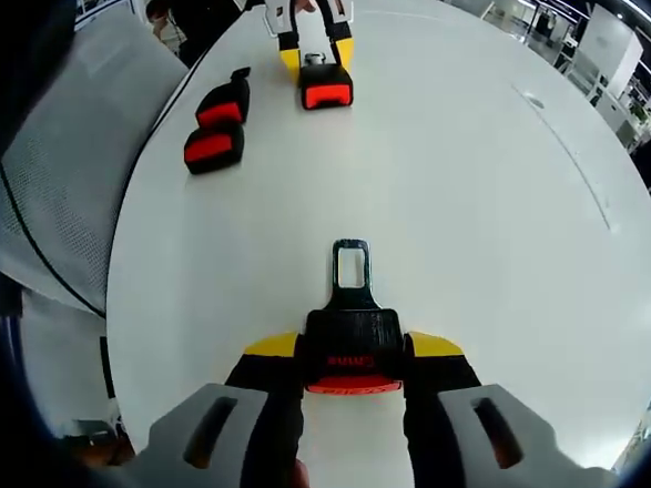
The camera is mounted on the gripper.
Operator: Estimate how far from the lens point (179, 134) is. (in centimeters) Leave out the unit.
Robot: 22.4
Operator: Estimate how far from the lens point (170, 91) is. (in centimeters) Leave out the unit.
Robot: 29.0
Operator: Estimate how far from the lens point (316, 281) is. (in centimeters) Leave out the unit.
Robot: 14.9
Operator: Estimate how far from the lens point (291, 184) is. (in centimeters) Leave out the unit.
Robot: 18.1
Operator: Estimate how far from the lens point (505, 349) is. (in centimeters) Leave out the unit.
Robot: 12.0
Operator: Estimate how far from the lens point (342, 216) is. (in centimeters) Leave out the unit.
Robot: 16.7
